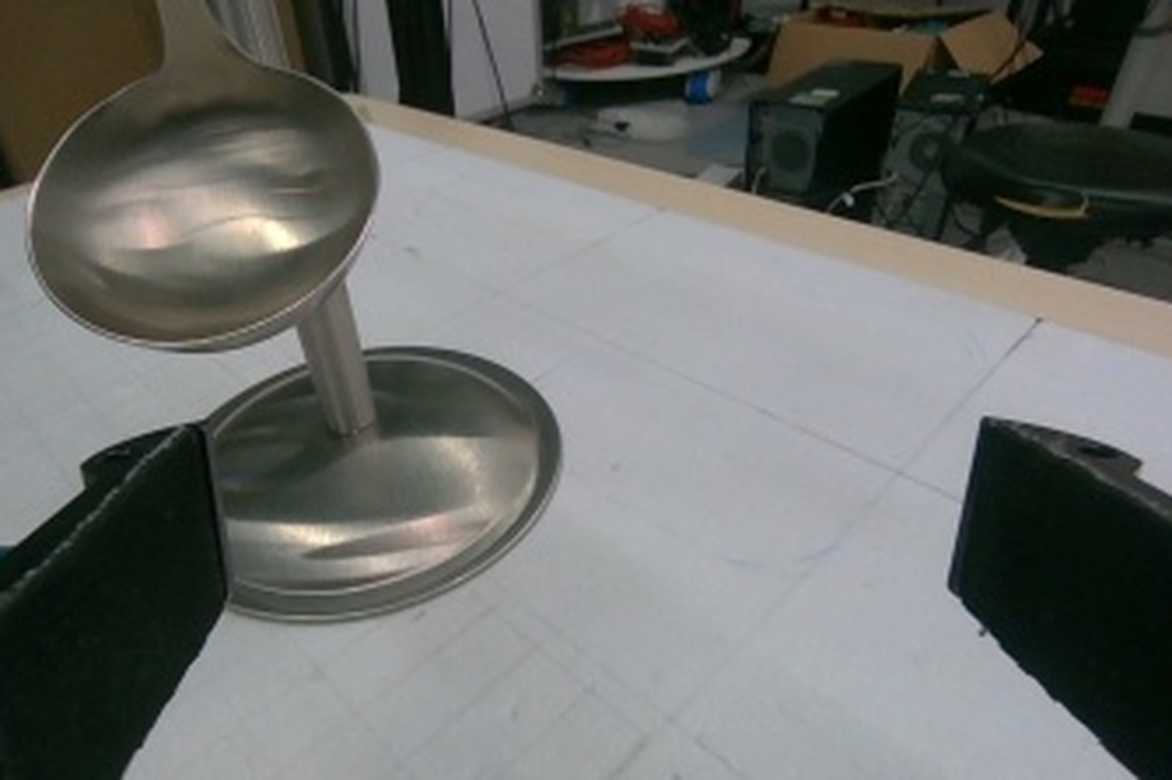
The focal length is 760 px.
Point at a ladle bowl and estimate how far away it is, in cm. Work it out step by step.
Position in the image: (201, 218)
Edges: (111, 333), (297, 75)
Size in pixels = √((297 - 111)² + (333 - 75)²) = 318 px
Actual size ≈ 8.8 cm
Distance = focal length · actual size / size in pixels = 760 · 8.8 / 318 = 21.0 cm
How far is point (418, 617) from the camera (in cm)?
22.4
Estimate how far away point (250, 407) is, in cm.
30.5
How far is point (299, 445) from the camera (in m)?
0.277
